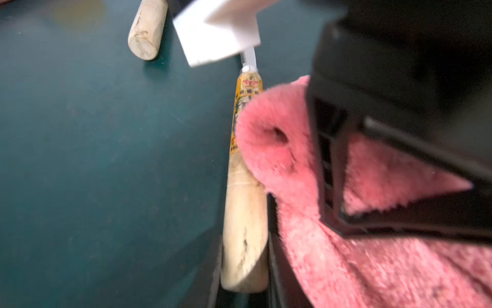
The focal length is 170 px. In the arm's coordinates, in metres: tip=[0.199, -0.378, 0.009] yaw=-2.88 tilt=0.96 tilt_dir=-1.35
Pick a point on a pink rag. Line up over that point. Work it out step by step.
Pink rag: at (373, 266)
Where the gripper would land: (244, 247)
Error right in the image: about 0.054 m
Error up in the image: about -0.006 m
Image right, in the arm's axes = (cos(yaw), sin(yaw)) = (cos(-2.88), sin(-2.88)) = (-0.966, -0.259)
Image up, in the arm's axes = (-sin(yaw), cos(yaw)) = (0.259, -0.966)
Move = error right * image right + error up * image up = 0.054 * (-0.966, -0.259) + (-0.006) * (0.259, -0.966) = (-0.054, -0.008) m
Goal = tip + move = (0.199, -0.378) + (-0.054, -0.008) = (0.145, -0.386) m
Length of the move = sqrt((-0.054)^2 + (-0.008)^2) = 0.055 m
Lined up before the move (within 0.02 m)? 0.055 >= 0.02, so no
